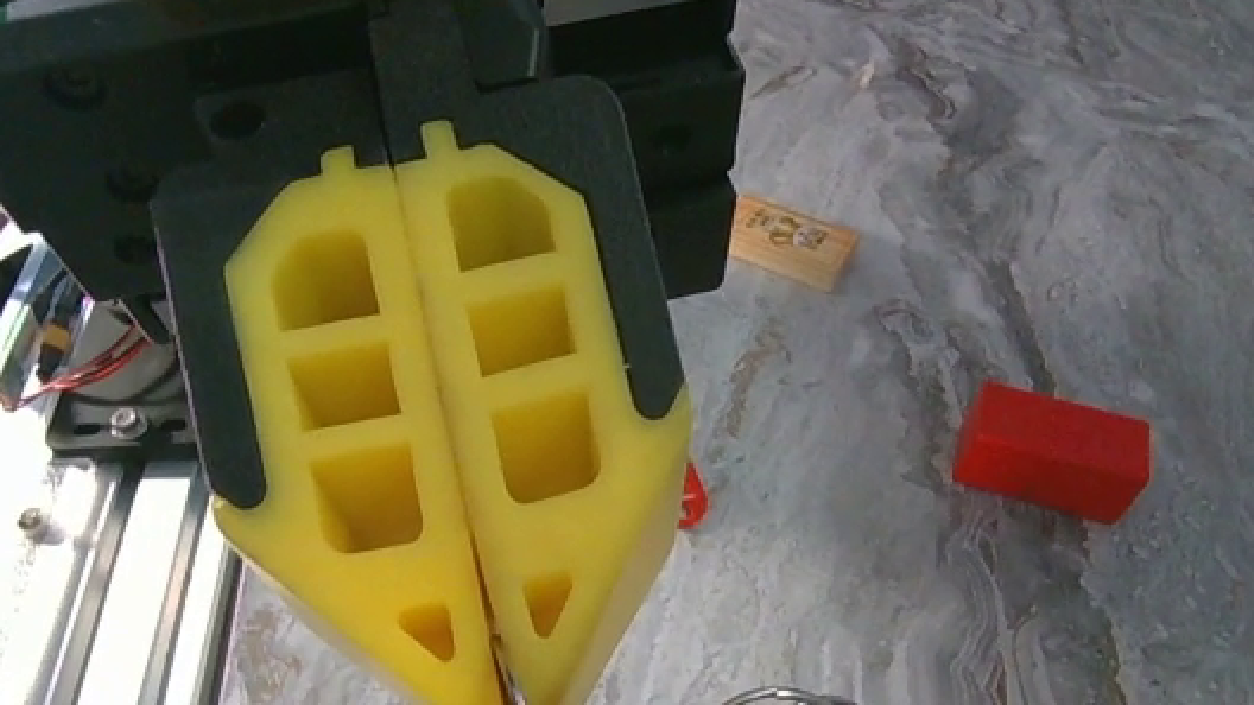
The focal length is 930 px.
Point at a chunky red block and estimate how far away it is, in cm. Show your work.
Position in the image: (1069, 456)
Opposite edges: (1042, 503), (1070, 403)
Size in pixels = sqrt((1070 - 1042)^2 + (503 - 403)^2) = 104 px
Physical size: about 3.8 cm
Depth = focal length * physical size / size in pixels = 930 * 3.8 / 104 = 34.0 cm
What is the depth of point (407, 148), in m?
0.10
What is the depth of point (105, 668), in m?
0.32
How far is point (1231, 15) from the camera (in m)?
0.57
